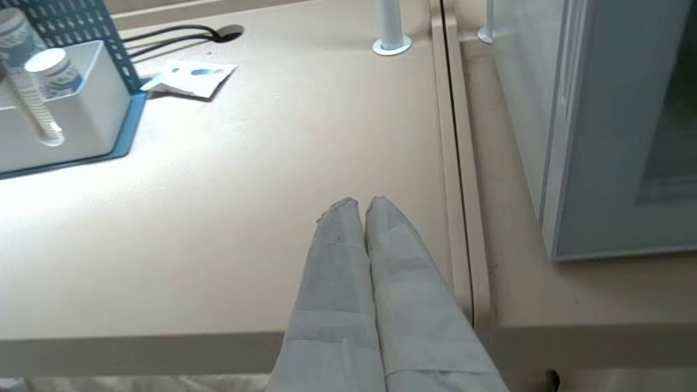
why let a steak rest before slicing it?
Resting helps the meat hold on to its juices when you cut it.

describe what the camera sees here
Two pale wrapped gripper fingers reach over a mostly empty beige tabletop, with a white container, a small packet and black cables at the upper left and a boxy grey-white unit on the right.

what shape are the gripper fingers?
They're long and taper toward the tips.

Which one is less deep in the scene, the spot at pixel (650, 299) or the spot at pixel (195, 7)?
The spot at pixel (650, 299)

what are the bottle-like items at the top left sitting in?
a white open container

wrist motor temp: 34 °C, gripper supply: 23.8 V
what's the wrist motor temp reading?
The wrist motor is at 34 °C.

